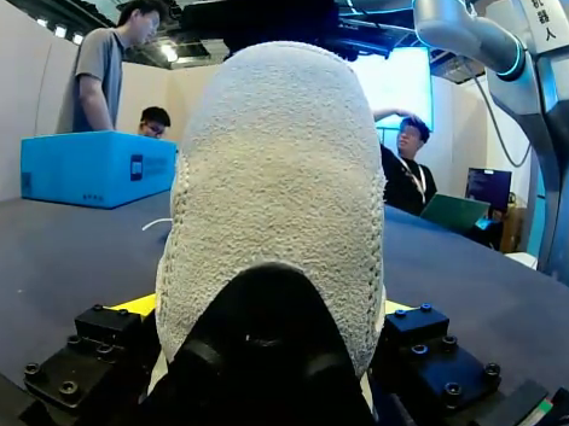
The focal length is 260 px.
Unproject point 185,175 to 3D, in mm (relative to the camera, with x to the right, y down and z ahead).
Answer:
(-26, -10, 64)

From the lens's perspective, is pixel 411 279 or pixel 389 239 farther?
pixel 389 239

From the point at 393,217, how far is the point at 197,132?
20.92 inches

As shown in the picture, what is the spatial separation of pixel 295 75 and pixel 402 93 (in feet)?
6.305

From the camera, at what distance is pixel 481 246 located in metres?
0.325

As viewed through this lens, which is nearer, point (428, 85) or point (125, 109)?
point (428, 85)

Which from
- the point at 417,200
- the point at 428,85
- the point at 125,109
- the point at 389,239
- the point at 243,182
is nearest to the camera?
the point at 243,182

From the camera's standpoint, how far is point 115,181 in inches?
15.33

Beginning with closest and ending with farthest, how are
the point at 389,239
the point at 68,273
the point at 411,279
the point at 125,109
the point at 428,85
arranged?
the point at 68,273 → the point at 411,279 → the point at 389,239 → the point at 428,85 → the point at 125,109

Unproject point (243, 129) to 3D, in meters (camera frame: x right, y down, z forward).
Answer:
(-0.010, -0.021, 0.062)

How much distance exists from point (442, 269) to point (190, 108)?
2660 mm

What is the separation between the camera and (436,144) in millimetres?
2122

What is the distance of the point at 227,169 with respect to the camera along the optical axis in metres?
0.061

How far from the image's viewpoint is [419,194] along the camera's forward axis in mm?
1332

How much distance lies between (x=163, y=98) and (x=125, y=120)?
21.34 inches

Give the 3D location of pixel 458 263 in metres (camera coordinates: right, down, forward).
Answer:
(0.217, 0.065, 0.260)

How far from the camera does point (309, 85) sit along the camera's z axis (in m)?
0.065

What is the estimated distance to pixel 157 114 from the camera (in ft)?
4.670

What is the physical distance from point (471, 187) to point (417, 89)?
1296mm

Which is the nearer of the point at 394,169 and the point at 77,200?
the point at 77,200

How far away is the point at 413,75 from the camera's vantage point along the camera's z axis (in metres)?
1.498

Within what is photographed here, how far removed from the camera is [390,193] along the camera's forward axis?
4.622 ft
